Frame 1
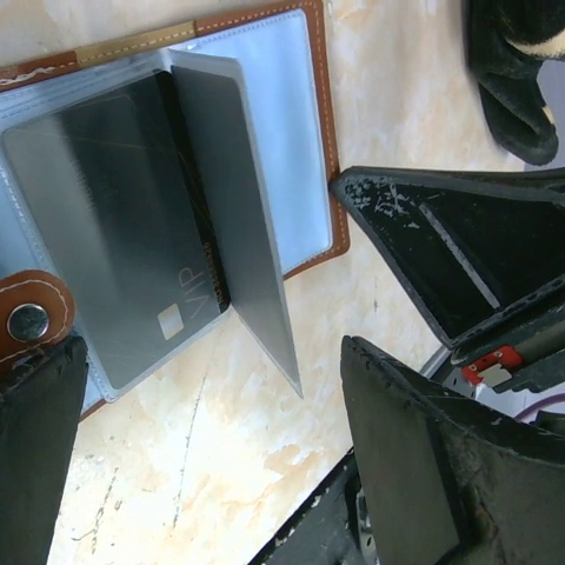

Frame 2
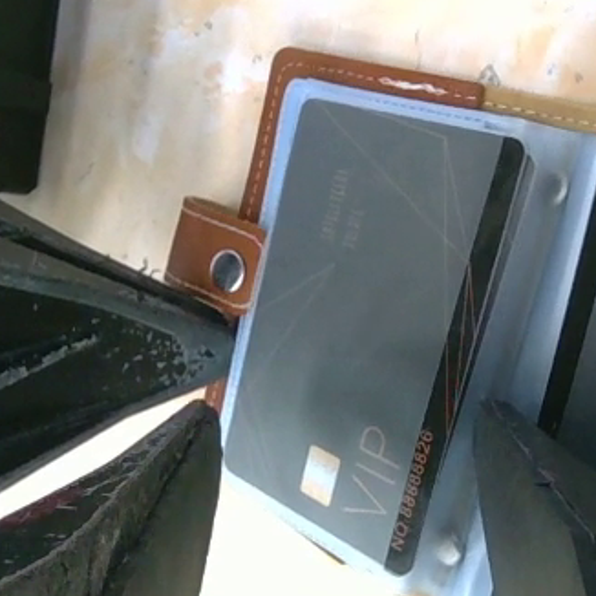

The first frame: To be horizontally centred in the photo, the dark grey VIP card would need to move right.
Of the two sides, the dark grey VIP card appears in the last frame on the right.
